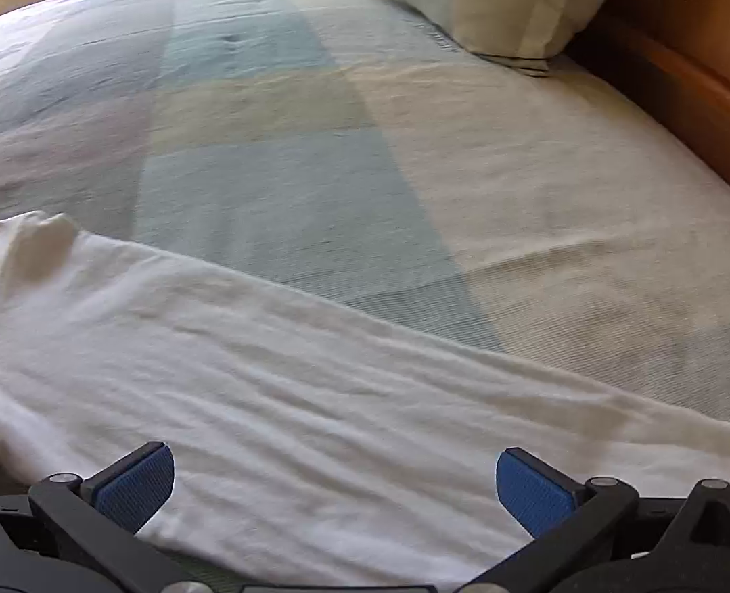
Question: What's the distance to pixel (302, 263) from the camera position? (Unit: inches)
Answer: 10.3

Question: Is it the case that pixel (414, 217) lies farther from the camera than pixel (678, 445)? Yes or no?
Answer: Yes.

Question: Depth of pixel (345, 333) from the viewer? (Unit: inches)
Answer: 9.1

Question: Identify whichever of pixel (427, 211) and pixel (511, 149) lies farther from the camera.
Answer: pixel (511, 149)

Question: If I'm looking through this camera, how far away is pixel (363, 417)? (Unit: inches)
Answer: 7.9

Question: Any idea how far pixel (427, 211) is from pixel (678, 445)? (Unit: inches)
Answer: 7.5

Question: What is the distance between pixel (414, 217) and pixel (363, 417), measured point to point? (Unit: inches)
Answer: 5.4

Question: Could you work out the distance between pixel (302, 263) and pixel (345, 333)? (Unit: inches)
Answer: 2.1

